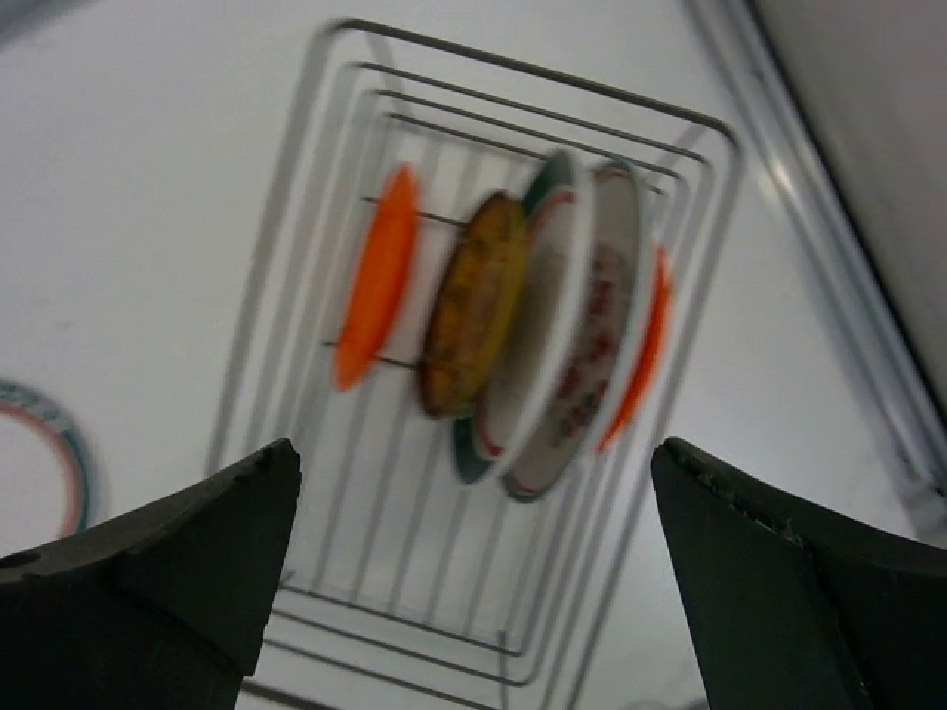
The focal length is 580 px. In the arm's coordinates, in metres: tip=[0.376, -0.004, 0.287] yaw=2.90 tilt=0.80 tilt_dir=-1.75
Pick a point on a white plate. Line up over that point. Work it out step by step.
White plate: at (491, 437)
Spot straight below the gripper: (495, 387)
Error right in the picture ≈ -0.002 m
Error up in the picture ≈ -0.025 m
Picture right, in the arm's axes = (cos(yaw), sin(yaw)) = (cos(2.90), sin(2.90)) = (-0.971, 0.239)
Picture up, in the arm's axes = (-sin(yaw), cos(yaw)) = (-0.239, -0.971)
Move = error right × picture right + error up × picture up = -0.002 × (-0.971, 0.239) + (-0.025) × (-0.239, -0.971) = (0.008, 0.024) m
New position = tip + move = (0.376, -0.004) + (0.008, 0.024) = (0.384, 0.020) m
Length of the move = √(0.008² + 0.024²) = 0.025 m
Already lined up (within 0.02 m)? 0.025 ≥ 0.02, so no
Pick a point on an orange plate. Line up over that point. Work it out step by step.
Orange plate: at (379, 287)
Spot straight below the gripper: (495, 387)
Error right in the picture ≈ -0.074 m
Error up in the picture ≈ 0.060 m
Picture right, in the arm's axes = (cos(yaw), sin(yaw)) = (cos(2.90), sin(2.90)) = (-0.971, 0.239)
Picture up, in the arm's axes = (-sin(yaw), cos(yaw)) = (-0.239, -0.971)
Move = error right × picture right + error up × picture up = -0.074 × (-0.971, 0.239) + 0.060 × (-0.239, -0.971) = (0.058, -0.076) m
New position = tip + move = (0.376, -0.004) + (0.058, -0.076) = (0.434, -0.080) m
Length of the move = √(0.058² + (-0.076)²) = 0.096 m
Already lined up (within 0.02 m)? 0.096 ≥ 0.02, so no
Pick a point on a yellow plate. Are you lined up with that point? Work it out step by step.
Yellow plate: at (475, 306)
Spot straight below the gripper: (495, 387)
Error right in the picture ≈ -0.014 m
Error up in the picture ≈ 0.047 m
Picture right, in the arm's axes = (cos(yaw), sin(yaw)) = (cos(2.90), sin(2.90)) = (-0.971, 0.239)
Picture up, in the arm's axes = (-sin(yaw), cos(yaw)) = (-0.239, -0.971)
Move = error right × picture right + error up × picture up = -0.014 × (-0.971, 0.239) + 0.047 × (-0.239, -0.971) = (0.002, -0.049) m
New position = tip + move = (0.376, -0.004) + (0.002, -0.049) = (0.378, -0.053) m
Length of the move = √(0.002² + (-0.049)²) = 0.049 m
Lined up (within 0.02 m)? 0.049 ≥ 0.02, so no
